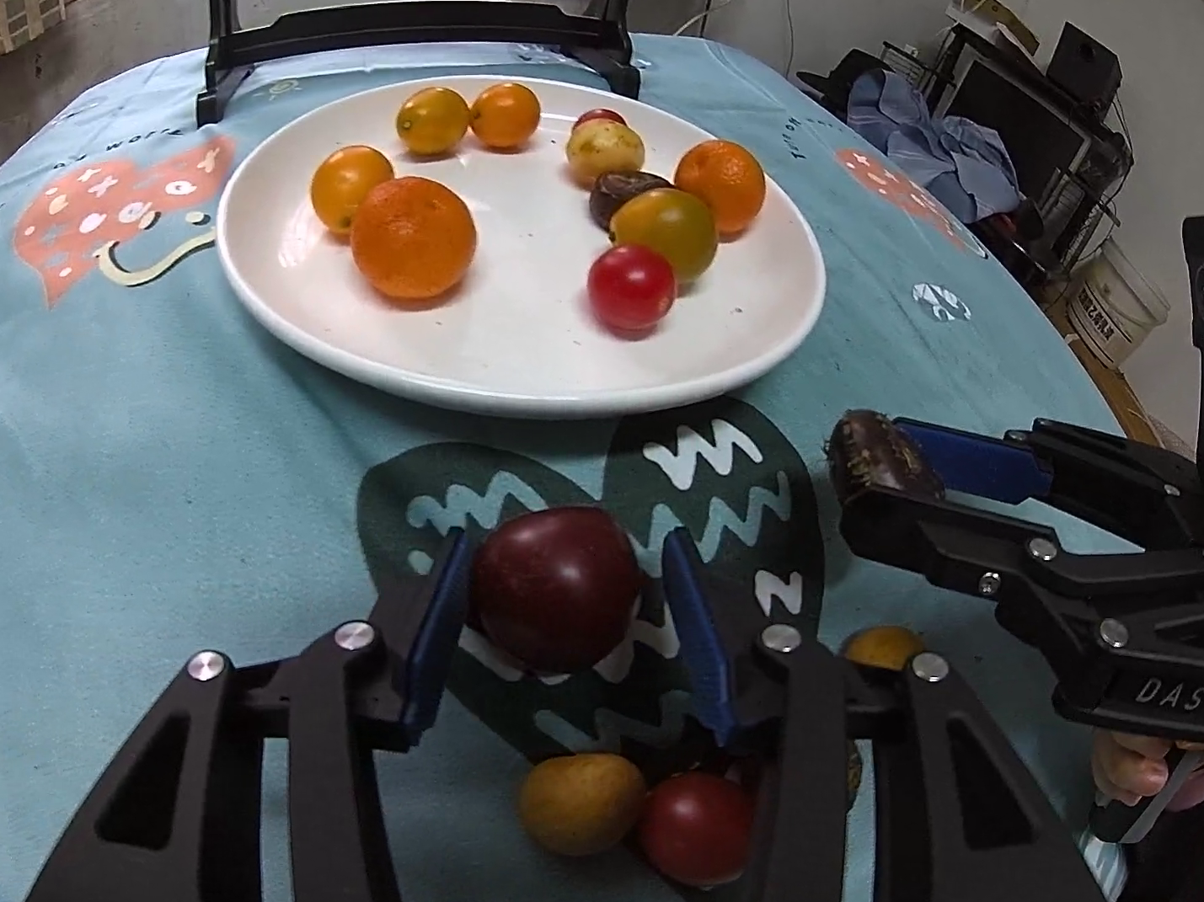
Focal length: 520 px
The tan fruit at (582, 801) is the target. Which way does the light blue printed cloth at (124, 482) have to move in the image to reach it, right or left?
Right

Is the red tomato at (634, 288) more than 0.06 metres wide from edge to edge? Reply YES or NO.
NO

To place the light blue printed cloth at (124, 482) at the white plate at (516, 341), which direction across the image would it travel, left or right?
Right

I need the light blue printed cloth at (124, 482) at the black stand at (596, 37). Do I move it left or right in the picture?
Right

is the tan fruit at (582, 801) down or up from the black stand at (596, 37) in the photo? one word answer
Down

